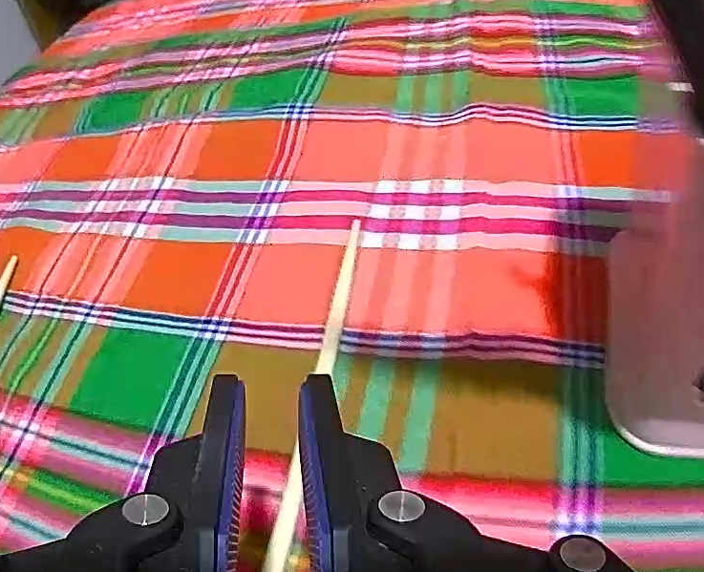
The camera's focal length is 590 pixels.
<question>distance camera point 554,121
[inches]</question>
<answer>10.9 inches.</answer>
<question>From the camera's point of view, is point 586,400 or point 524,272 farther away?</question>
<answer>Point 524,272 is more distant.</answer>
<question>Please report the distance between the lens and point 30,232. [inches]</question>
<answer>Close to 11.3 inches.</answer>
